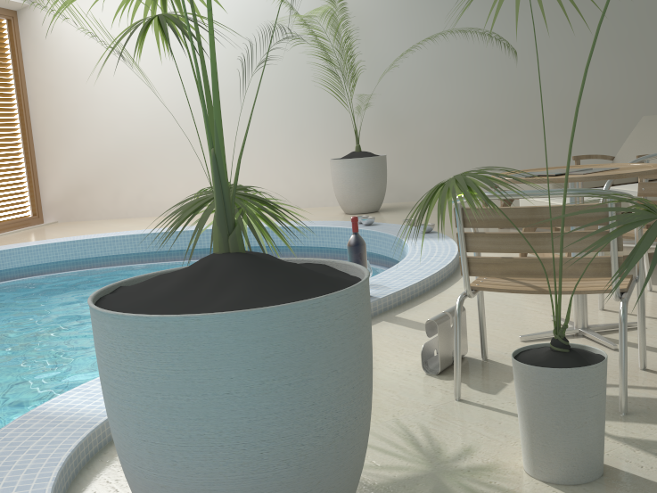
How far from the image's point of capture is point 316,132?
1020 centimetres

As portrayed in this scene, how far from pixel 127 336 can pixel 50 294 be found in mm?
5735

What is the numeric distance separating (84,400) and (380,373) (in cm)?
115

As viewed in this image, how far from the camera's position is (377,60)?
9886mm

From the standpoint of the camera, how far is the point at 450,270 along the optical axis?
509 centimetres

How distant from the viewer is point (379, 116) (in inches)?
393

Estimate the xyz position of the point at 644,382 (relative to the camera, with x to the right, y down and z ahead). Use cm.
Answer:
(112, 48, 289)

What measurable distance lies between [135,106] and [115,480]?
29.4 feet

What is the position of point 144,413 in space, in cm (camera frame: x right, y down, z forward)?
(-38, 35, 162)

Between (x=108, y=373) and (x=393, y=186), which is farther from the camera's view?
(x=393, y=186)

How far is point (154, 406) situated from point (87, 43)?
10038mm

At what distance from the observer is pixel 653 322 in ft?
12.0

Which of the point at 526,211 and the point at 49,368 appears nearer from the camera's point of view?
the point at 526,211

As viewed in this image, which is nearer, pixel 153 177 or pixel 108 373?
pixel 108 373

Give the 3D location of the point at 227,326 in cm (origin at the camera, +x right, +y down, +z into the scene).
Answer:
(-20, 16, 155)

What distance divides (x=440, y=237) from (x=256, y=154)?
471 centimetres

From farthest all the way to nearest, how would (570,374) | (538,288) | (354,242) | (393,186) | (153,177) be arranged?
(153,177) > (393,186) > (354,242) > (538,288) > (570,374)

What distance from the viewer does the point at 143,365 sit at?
1.60 metres

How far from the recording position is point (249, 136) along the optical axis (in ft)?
34.1

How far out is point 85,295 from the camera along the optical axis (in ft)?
22.2

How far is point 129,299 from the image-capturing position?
182cm

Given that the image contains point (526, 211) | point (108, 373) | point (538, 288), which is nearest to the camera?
point (108, 373)

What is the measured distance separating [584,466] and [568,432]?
11 centimetres
